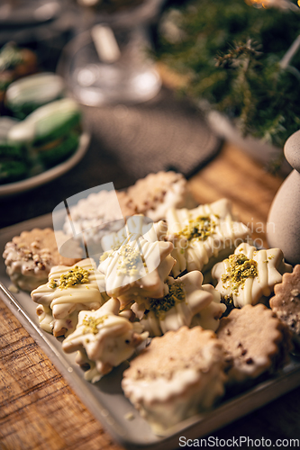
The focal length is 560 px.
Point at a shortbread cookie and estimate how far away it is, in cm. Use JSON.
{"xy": [176, 377], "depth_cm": 25.1}
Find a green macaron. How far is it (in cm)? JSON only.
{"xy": [50, 131], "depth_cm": 42.0}
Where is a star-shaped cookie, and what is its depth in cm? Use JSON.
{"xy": [182, 306], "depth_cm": 27.7}
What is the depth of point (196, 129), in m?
0.479
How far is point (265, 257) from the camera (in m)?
0.298
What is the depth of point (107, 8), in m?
0.511
